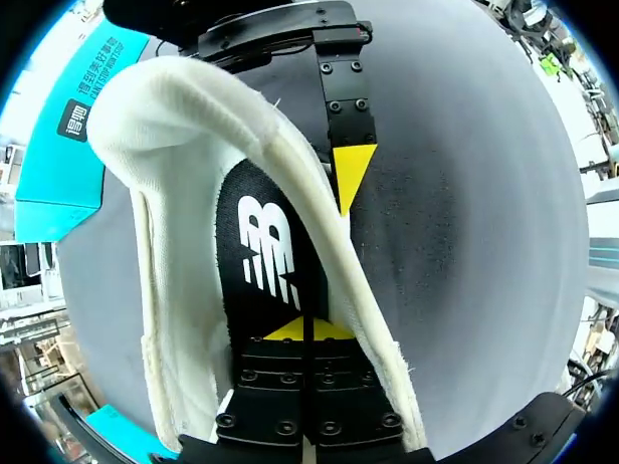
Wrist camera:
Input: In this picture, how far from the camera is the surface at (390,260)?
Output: 12.8 cm, roughly.
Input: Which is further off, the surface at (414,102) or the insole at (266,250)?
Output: It's the surface at (414,102).
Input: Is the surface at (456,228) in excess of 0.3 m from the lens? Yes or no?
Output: No.
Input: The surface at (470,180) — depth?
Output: I'd say 12.1 cm.
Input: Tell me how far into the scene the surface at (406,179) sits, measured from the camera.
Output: Around 12.8 cm.
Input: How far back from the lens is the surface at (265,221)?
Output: I'd estimate 10.1 cm.
